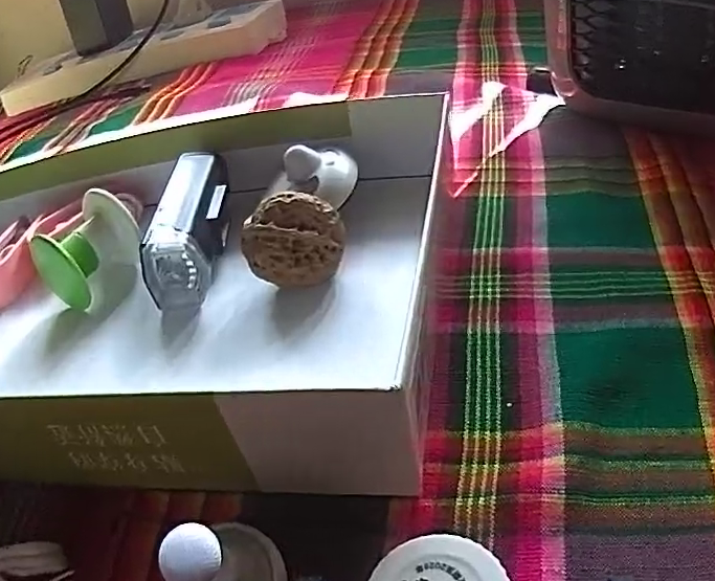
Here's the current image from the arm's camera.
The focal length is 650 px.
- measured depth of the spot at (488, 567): 4.1 inches.
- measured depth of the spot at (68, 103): 18.7 inches.
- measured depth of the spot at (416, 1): 19.7 inches.
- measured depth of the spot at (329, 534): 5.4 inches.
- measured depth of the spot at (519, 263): 7.8 inches.
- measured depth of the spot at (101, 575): 5.4 inches.
